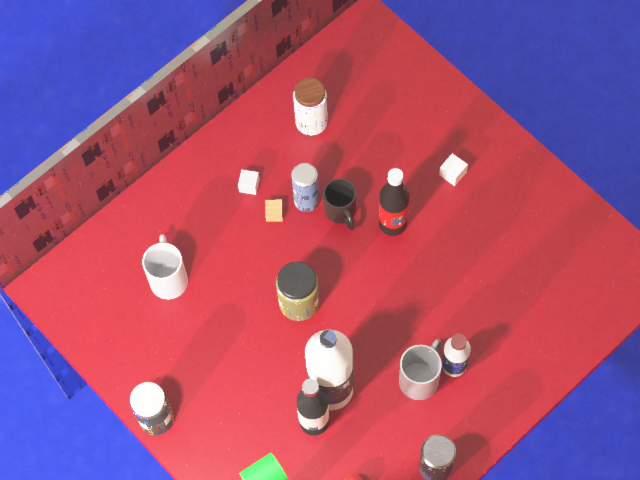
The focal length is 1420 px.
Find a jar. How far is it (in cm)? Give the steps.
Location: (151, 408)
Endpoints: (135, 416), (168, 400)
Apparent size = sqrt((168 - 135)^2 + (416 - 400)^2) = 37 px
Real size ≈ 7.0 cm
Distance from the camera = focal length * real size / apparent size = 1420 * 7.0 / 37 = 268.6 cm
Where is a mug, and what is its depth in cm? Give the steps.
Location: (340, 202)
Endpoints: (339, 179), (339, 223)
Apparent size = 223 - 179 = 44 px
Real size ≈ 9.2 cm
Distance from the camera = focal length * real size / apparent size = 1420 * 9.2 / 44 = 296.9 cm
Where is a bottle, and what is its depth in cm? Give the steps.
Location: (312, 408)
Endpoints: (297, 408), (327, 406)
Apparent size = sqrt((327 - 297)^2 + (408 - 406)^2) = 30 px
Real size ≈ 5.7 cm
Distance from the camera = focal length * real size / apparent size = 1420 * 5.7 / 30 = 269.8 cm
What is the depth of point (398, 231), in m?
2.956
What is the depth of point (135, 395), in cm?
270.4
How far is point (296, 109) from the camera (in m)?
2.991
